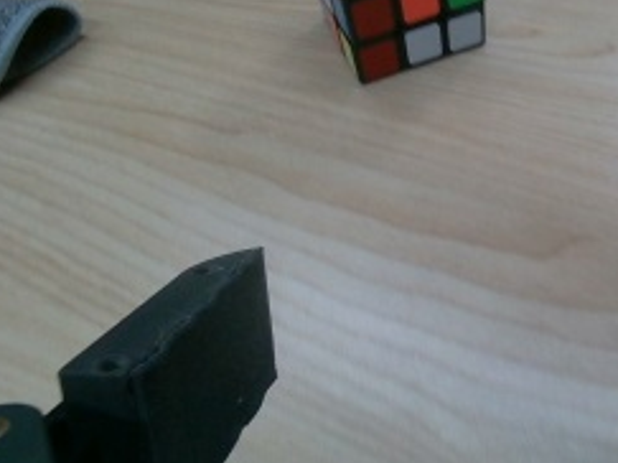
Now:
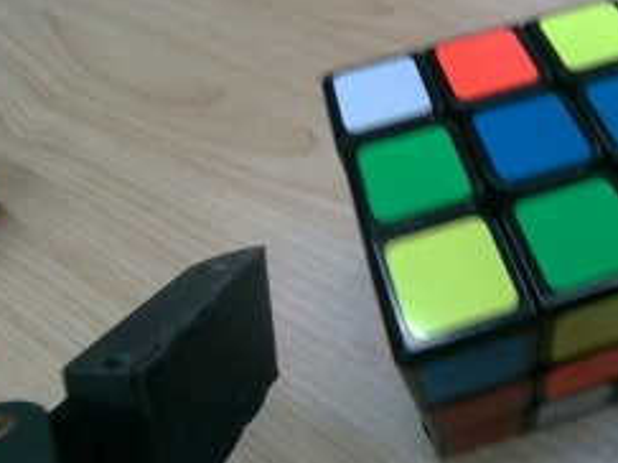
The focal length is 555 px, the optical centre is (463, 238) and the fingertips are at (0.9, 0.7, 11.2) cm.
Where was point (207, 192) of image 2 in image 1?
[216, 9]
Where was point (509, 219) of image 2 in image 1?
out of view
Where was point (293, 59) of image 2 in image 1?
out of view
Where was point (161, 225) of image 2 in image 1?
[191, 26]
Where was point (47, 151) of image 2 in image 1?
[102, 5]
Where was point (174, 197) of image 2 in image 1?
[195, 14]
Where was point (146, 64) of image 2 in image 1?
out of view
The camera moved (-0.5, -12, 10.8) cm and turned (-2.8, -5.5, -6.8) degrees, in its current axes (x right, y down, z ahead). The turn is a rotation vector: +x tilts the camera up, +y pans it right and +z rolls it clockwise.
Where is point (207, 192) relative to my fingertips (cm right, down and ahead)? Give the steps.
In image 1: (216, 9)
Lens distortion: small
Corrected for the turn = (216, 9) rotated by (2.8, 5.5, 6.8) degrees = (302, -39)
Disparity in y = -39 - 192 = -231 px
Pixels from centre = -39 - 238 = -277 px
Depth = (focal length · move down - pixels from centre · move ahead) / disparity = (555 · (-12) - (-277) · 10.8) / (-231) = (-6660 - (-2991.6)) / (-231) = -3668.4 / (-231) = 15.9 cm
Right of the camera = (x - centre x) · depth / focal length = (207 - 463) · 15.9 / 555 = -7.3 cm
Down from the camera = (y - centre y) · depth / focal length = (192 - 238) · 15.9 / 555 = -1.3 cm
From the fingertips = (right, down, depth) - fingertips = (-7.3, -1.3, 15.9) - (0.9, 0.7, 11.2) = (-8.2, -2.0, 4.7) cm
Between the fingers? no
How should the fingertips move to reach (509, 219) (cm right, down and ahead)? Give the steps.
In image 1: out of view, so can't triangulate
Estimated depth ≈ 7.9 cm
Right of the camera = (x - centre x) · depth / focal length = (509 - 463) · 7.9 / 555 = 0.7 cm
Down from the camera = (y - centre y) · depth / focal length = (219 - 238) · 7.9 / 555 = -0.3 cm
From the fingertips = (right, down, depth) - fingertips = (0.7, -0.3, 7.9) - (0.9, 0.7, 11.2) = (-0.2, -1.0, -3.3) cm
Between the fingers? no
